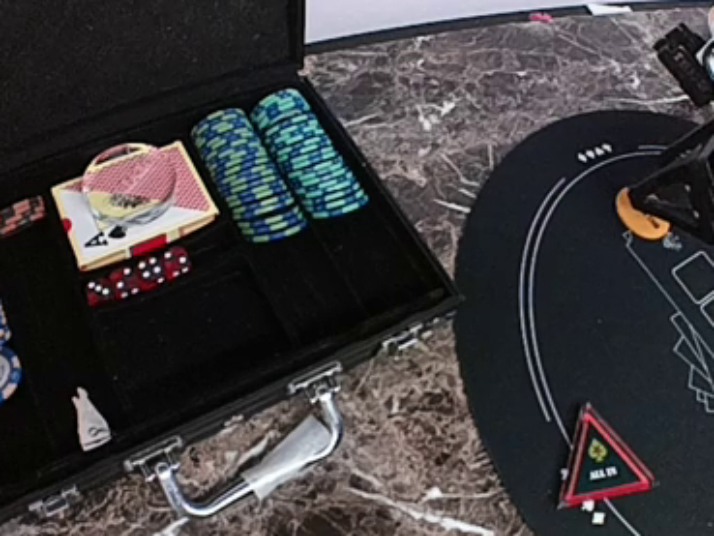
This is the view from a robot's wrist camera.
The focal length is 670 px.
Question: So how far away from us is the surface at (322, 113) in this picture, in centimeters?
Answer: 44.4 centimeters.

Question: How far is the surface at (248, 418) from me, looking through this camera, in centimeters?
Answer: 35.4 centimeters.

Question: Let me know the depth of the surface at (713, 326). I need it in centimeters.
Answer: 44.5 centimeters.

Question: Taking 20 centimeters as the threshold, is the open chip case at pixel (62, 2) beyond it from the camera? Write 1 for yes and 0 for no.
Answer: 1

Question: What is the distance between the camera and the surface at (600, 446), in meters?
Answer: 0.376 meters.

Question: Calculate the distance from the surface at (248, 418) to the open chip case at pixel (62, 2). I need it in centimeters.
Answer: 26.3 centimeters.

